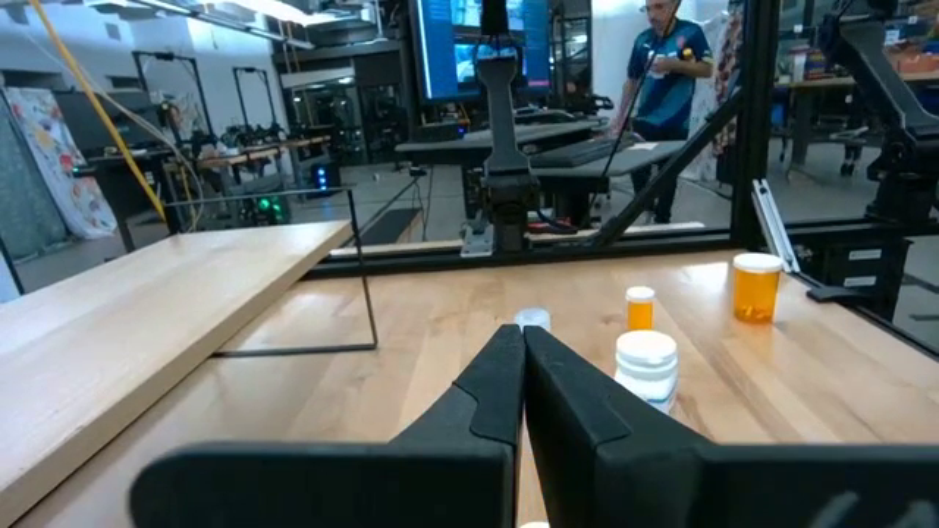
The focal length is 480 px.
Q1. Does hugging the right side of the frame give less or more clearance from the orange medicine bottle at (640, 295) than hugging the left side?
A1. less

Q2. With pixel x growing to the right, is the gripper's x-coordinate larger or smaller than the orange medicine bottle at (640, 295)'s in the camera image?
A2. smaller

